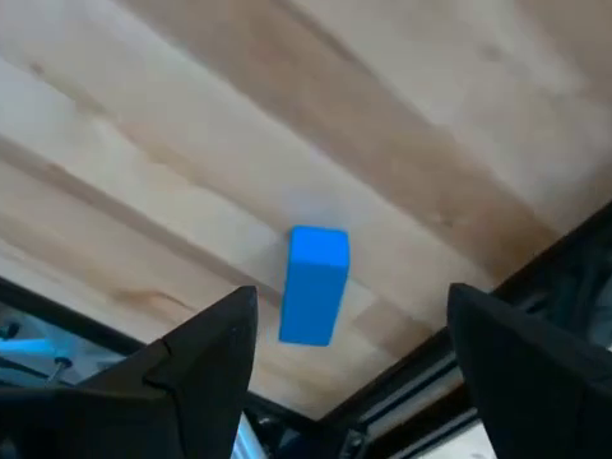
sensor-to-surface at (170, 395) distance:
2.3 inches
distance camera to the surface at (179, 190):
8.6 inches
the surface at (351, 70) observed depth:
7.2 inches
